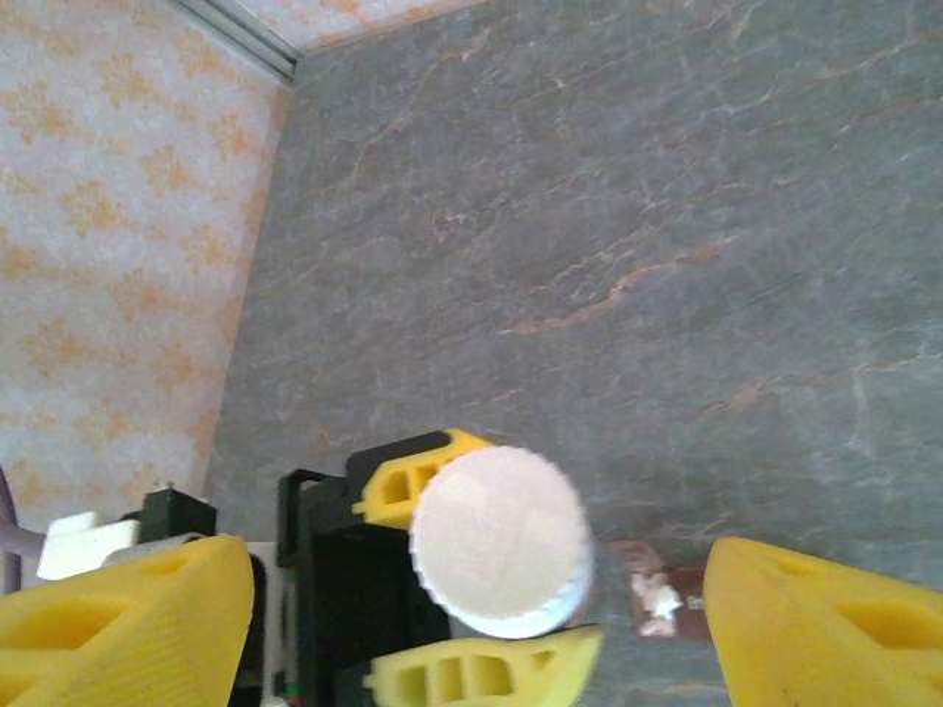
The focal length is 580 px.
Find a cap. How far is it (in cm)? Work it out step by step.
Location: (501, 542)
Endpoints: (501, 447), (501, 637)
Span in pixels = 637 - 447 = 190 px
Actual span ≈ 4.3 cm
Depth = focal length * actual span / span in pixels = 580 * 4.3 / 190 = 13.1 cm
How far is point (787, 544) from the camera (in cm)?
32.9
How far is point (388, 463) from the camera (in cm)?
19.6
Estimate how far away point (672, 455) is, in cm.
37.3
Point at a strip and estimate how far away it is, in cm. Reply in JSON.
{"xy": [649, 594], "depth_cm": 34.8}
